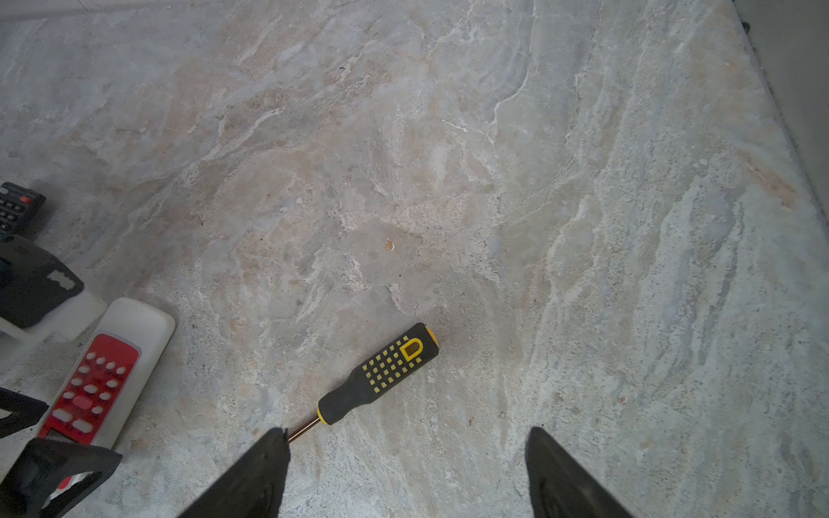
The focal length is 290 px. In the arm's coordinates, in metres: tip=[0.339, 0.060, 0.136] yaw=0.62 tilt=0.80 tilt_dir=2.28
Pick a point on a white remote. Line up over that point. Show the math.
White remote: pixel (87, 414)
Going straight down, the gripper lands at: (411, 413)
Gap right in the picture ≈ -0.239 m
Gap up in the picture ≈ 0.001 m
Picture right, in the arm's axes = (cos(yaw), sin(yaw)) = (cos(0.62), sin(0.62)) = (0.814, 0.581)
Picture up, in the arm's axes = (-sin(yaw), cos(yaw)) = (-0.581, 0.814)
Move = gap right · picture right + gap up · picture up = -0.239 · (0.814, 0.581) + 0.001 · (-0.581, 0.814) = (-0.195, -0.138) m
New position = tip + move = (0.339, 0.060) + (-0.195, -0.138) = (0.144, -0.078) m
Distance to move = √((-0.195)² + (-0.138)²) = 0.239 m
Lined up to begin with (within 0.02 m)? 0.239 ≥ 0.02, so no
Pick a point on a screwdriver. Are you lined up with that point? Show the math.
Screwdriver: pixel (390, 365)
Going straight down, the gripper lands at: (411, 413)
Gap right in the picture ≈ -0.013 m
Gap up in the picture ≈ 0.029 m
Picture right, in the arm's axes = (cos(yaw), sin(yaw)) = (cos(0.62), sin(0.62)) = (0.814, 0.581)
Picture up, in the arm's axes = (-sin(yaw), cos(yaw)) = (-0.581, 0.814)
Move = gap right · picture right + gap up · picture up = -0.013 · (0.814, 0.581) + 0.029 · (-0.581, 0.814) = (-0.027, 0.016) m
New position = tip + move = (0.339, 0.060) + (-0.027, 0.016) = (0.312, 0.076) m
Distance to move = √((-0.027)² + 0.016²) = 0.031 m
Lined up (within 0.02 m)? 0.031 ≥ 0.02, so no
